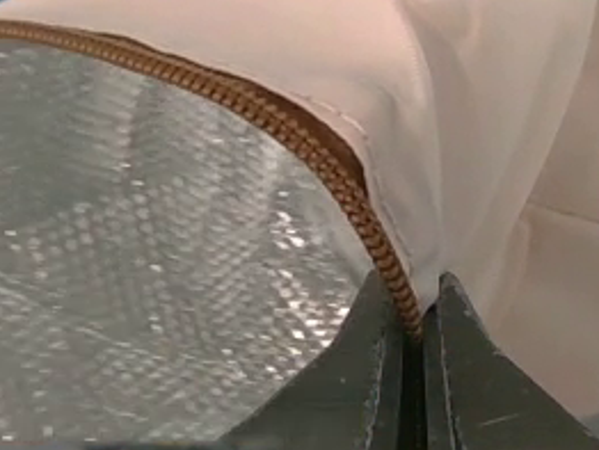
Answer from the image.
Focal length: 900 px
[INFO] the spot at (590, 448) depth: 77 millimeters.
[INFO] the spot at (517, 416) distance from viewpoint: 86 millimeters.
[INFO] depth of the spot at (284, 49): 132 millimeters.
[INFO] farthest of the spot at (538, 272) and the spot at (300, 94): The spot at (538, 272).
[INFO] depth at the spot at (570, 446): 77 millimeters.
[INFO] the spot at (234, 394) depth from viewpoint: 196 millimeters.
